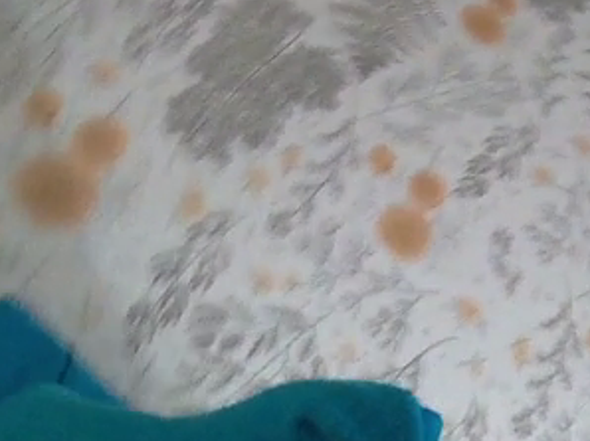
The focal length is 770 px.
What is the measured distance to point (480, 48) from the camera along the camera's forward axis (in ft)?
2.013

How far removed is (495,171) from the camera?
56.6 centimetres

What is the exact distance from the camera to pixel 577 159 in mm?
596

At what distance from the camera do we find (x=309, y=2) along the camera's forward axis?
578mm

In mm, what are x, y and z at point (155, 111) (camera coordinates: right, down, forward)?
(-87, -69, 502)

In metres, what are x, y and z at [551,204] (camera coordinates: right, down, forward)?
(0.195, -0.012, 0.568)

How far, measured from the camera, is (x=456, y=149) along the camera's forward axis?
1.844 feet

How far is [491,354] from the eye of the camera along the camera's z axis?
1.640 feet

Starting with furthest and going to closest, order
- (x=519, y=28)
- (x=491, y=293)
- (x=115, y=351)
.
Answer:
(x=519, y=28) > (x=491, y=293) > (x=115, y=351)

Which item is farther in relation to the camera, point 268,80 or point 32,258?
point 268,80

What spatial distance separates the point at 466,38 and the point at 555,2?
0.386 feet

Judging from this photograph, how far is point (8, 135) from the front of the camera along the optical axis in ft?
1.533

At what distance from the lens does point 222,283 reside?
467mm

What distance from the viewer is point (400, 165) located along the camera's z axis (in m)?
0.542

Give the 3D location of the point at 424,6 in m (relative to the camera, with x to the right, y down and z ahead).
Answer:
(0.105, -0.173, 0.614)

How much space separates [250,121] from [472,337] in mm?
205

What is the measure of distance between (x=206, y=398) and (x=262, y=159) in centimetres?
16.0

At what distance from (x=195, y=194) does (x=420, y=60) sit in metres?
0.217

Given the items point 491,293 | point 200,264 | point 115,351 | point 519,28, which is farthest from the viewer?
point 519,28

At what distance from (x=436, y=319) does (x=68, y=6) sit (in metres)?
0.313

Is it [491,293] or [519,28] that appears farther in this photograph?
[519,28]

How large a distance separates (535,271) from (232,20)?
28.0cm

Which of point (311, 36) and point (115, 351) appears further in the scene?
point (311, 36)
